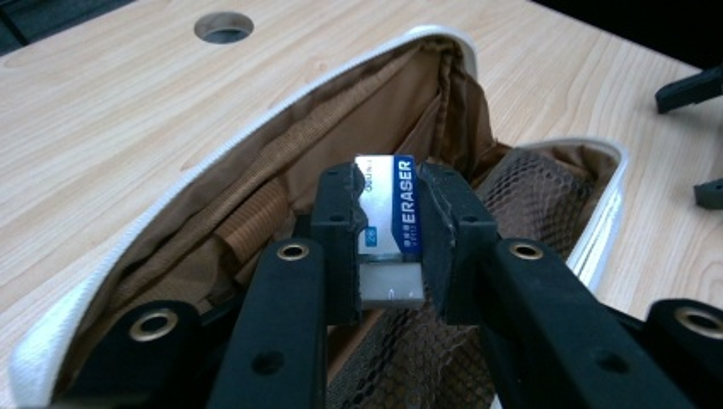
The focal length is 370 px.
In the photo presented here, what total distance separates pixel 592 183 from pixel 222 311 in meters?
0.159

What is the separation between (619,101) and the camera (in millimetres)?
308

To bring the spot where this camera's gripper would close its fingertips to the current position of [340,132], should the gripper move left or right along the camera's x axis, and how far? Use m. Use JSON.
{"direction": "left", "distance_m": 0.018}

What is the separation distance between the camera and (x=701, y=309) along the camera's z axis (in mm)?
63

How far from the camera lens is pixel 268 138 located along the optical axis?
0.375 ft

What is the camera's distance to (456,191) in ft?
0.317

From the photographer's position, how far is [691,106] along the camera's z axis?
12.29 inches

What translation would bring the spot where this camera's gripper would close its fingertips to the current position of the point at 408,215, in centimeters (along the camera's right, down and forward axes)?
(0.4, 0.1, 0.1)

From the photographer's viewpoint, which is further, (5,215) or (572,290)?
(5,215)

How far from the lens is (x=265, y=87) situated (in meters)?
0.280

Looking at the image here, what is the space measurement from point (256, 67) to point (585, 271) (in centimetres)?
26.7

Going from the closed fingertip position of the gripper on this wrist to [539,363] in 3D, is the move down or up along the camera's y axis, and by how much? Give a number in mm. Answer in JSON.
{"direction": "down", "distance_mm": 22}

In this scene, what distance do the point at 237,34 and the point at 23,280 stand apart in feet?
0.767

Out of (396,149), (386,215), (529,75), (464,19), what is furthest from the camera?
(464,19)

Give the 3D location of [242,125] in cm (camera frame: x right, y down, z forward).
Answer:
(-8.3, -5.5, 25.7)

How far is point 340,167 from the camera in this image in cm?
12.0

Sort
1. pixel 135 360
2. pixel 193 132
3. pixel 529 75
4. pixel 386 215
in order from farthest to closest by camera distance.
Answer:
pixel 529 75 → pixel 193 132 → pixel 386 215 → pixel 135 360

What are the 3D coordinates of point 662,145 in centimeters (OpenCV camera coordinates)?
(23.1, -4.6, 28.2)

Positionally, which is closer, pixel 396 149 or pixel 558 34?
pixel 396 149

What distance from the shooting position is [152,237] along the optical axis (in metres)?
0.091

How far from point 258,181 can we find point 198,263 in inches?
1.18

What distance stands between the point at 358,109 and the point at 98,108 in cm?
21.3

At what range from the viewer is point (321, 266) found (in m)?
0.073

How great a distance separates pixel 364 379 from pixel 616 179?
0.113 m

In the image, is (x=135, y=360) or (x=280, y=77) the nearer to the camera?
(x=135, y=360)

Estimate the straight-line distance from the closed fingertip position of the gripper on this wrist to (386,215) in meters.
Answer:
0.003

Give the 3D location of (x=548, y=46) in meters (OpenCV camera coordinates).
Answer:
(0.174, -0.148, 0.344)
